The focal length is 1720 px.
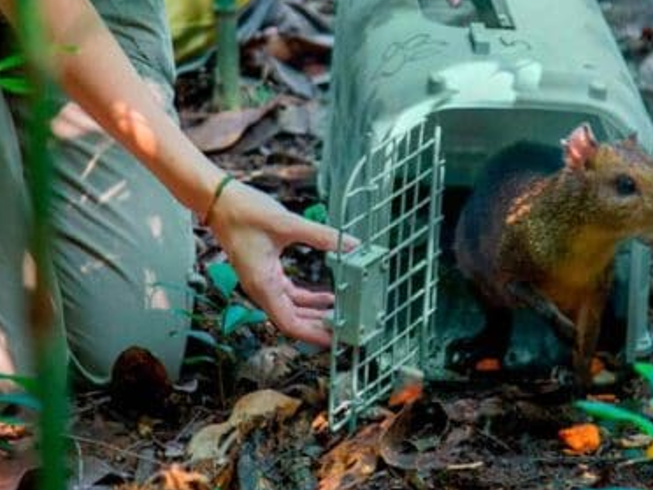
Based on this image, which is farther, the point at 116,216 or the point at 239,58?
the point at 239,58

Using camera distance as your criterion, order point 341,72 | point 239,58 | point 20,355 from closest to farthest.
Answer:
point 20,355 → point 341,72 → point 239,58

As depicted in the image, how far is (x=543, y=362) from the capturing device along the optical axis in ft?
12.7

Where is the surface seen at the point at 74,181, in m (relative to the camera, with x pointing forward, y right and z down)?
(3.88, -0.57, -0.14)

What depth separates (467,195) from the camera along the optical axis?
443 centimetres

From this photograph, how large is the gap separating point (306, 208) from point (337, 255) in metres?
1.49

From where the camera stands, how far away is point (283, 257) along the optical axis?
4.33 metres

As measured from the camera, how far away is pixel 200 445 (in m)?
3.25

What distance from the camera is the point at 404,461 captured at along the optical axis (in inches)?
128

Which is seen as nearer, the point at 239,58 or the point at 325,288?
the point at 325,288

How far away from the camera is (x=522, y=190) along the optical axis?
13.1 ft

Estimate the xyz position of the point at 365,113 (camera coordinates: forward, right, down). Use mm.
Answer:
(3766, 86, -288)

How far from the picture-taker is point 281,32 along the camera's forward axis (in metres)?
5.60

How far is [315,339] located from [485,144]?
1443 millimetres

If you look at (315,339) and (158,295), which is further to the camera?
(158,295)

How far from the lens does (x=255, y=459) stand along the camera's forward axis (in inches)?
127

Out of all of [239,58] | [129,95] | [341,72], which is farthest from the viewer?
[239,58]

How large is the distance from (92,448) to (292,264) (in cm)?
113

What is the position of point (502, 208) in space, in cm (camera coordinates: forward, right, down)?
(402, 41, -9)

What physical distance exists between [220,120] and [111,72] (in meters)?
2.01

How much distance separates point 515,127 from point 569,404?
113 centimetres

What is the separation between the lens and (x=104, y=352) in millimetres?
3759

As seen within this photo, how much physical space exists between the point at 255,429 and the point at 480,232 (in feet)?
3.17
